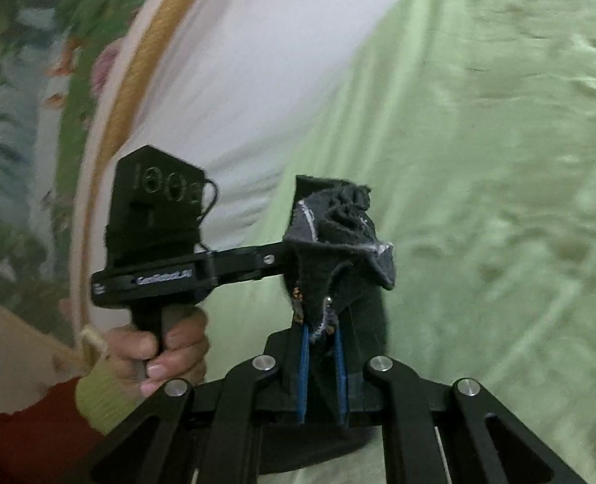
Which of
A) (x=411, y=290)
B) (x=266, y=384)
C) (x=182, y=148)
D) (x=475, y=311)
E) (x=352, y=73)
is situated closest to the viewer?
(x=266, y=384)

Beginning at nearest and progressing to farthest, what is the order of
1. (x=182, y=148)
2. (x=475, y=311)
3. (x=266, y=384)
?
(x=266, y=384) < (x=475, y=311) < (x=182, y=148)

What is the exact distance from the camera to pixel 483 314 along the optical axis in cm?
16.4

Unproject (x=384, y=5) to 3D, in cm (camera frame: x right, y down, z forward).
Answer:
(16.0, -46.7, 40.3)

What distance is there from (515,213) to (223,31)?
64.2cm

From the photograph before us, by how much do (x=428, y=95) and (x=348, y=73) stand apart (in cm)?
21.8

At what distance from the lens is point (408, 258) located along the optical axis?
0.818 feet

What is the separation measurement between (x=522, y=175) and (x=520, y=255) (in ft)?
0.201

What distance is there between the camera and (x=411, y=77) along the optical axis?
32.3 centimetres

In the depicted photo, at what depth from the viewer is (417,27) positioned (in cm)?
32.7

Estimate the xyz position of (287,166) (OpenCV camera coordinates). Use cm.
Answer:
(-2.2, -14.3, 53.6)

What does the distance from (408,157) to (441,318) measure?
0.600 feet

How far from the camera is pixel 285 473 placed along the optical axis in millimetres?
276

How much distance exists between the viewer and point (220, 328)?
606 millimetres

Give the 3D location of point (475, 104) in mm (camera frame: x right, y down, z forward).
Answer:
(172, -136, 218)

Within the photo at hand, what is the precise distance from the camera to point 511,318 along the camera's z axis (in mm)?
145

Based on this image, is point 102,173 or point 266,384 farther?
point 102,173

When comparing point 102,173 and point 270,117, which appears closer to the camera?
point 270,117

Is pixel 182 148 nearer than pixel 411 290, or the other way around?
pixel 411 290

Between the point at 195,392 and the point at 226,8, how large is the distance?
2.359 ft

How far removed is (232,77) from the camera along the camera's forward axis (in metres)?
0.512

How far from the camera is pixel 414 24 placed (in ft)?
1.092

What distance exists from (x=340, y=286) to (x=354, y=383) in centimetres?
3.8
